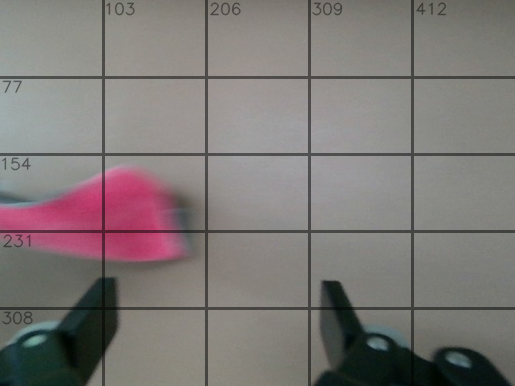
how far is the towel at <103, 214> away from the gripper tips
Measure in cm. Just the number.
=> 31.8
